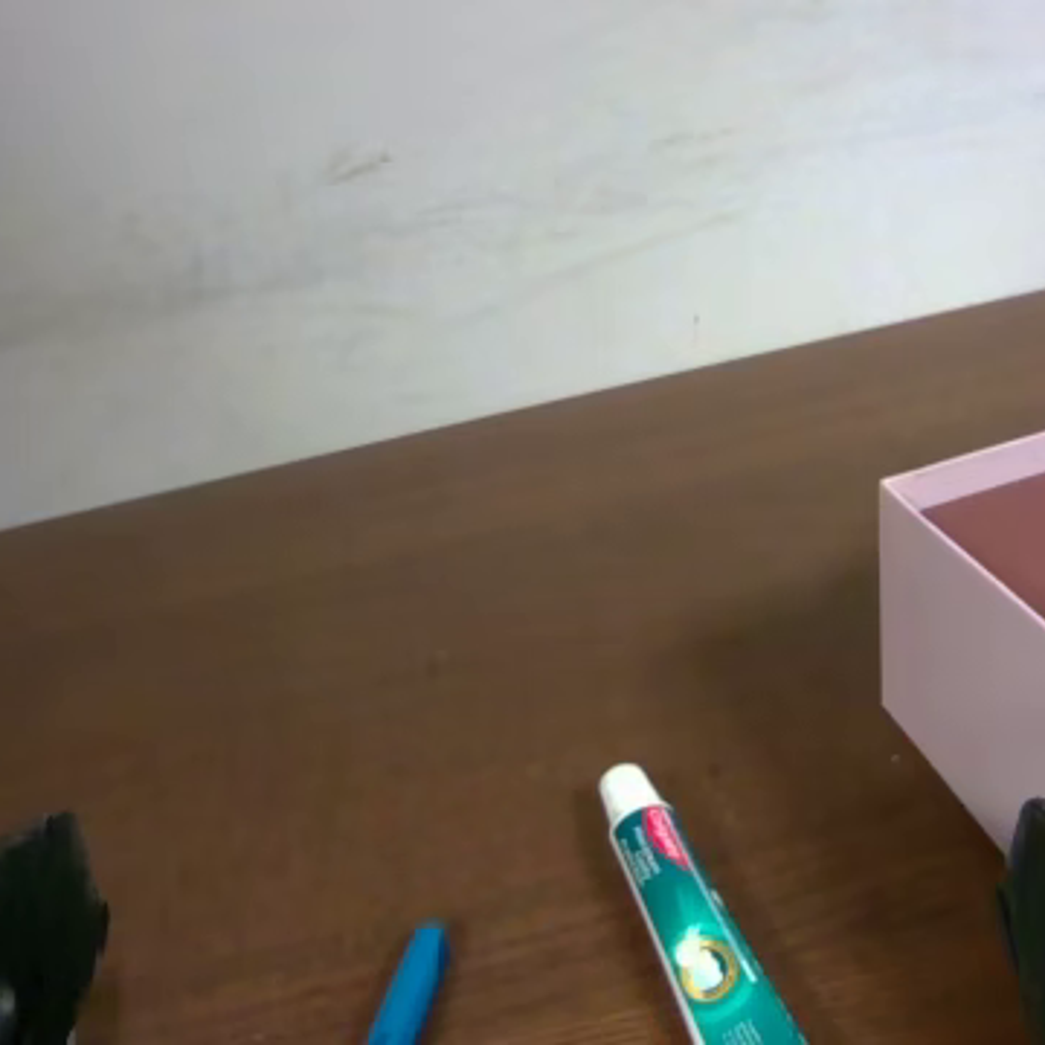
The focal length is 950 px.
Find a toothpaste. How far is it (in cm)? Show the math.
Position in the image: (706, 939)
Endpoints: (653, 937), (719, 899)
Apparent size = √((719 − 653)² + (937 − 899)²) = 76 px
Physical size ≈ 2.0 cm
Distance from the camera = focal length × physical size ÷ apparent size = 950 × 2.0 ÷ 76 = 25.0 cm
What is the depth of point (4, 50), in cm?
47.8
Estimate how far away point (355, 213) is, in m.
0.541
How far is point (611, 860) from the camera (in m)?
0.300
